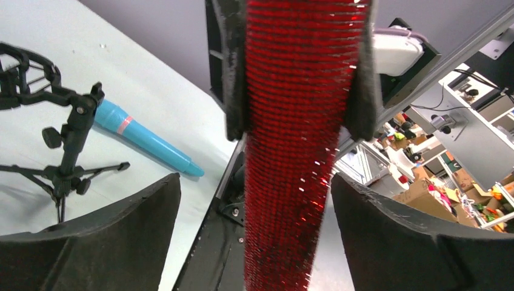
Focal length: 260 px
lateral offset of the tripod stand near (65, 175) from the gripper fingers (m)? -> 0.233 metres to the left
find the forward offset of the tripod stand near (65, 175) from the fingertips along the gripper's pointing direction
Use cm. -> 9.3 centimetres
